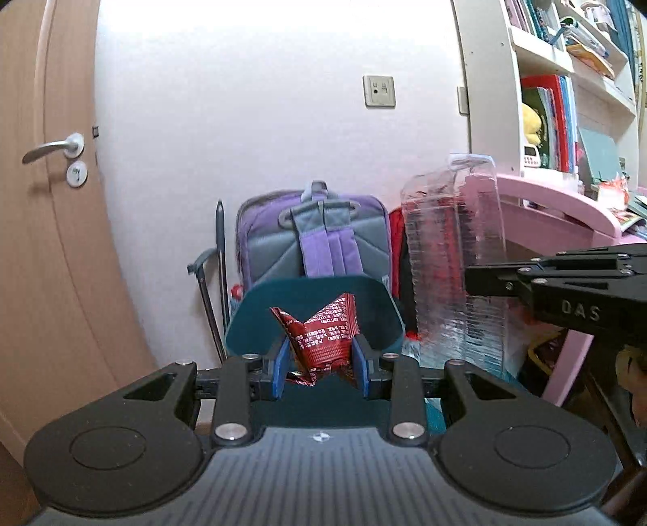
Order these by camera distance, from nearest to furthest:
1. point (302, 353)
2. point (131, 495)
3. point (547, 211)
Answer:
1. point (131, 495)
2. point (302, 353)
3. point (547, 211)

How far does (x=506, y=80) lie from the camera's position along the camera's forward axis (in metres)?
0.544

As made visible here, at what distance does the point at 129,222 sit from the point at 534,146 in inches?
42.16

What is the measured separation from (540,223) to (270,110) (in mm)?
693

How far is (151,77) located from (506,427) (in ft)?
2.701

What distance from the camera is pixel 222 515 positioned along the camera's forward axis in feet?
0.118

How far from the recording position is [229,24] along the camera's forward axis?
1.750 ft

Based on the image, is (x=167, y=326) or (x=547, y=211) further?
(x=167, y=326)

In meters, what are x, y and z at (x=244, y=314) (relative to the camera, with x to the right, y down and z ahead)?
(-0.115, 0.067, 0.449)

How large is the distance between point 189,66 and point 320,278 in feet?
1.920

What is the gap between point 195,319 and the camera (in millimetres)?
773

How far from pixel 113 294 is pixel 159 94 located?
1.594 feet

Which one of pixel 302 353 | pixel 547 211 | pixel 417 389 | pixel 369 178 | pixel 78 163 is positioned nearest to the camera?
pixel 417 389

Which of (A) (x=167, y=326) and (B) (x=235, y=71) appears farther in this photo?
(A) (x=167, y=326)

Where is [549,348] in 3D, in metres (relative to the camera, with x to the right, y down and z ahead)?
(0.767, 0.260, 0.776)

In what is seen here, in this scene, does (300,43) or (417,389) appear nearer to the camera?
(417,389)

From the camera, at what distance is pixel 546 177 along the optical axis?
0.622 m

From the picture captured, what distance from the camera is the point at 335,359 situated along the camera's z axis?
13.5 centimetres

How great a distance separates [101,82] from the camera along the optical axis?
492mm

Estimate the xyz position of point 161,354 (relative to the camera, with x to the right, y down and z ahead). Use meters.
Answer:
(-0.466, 0.247, 0.784)

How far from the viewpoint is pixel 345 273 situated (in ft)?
1.883

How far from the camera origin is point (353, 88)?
66.0cm

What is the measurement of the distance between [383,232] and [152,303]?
24.26 inches
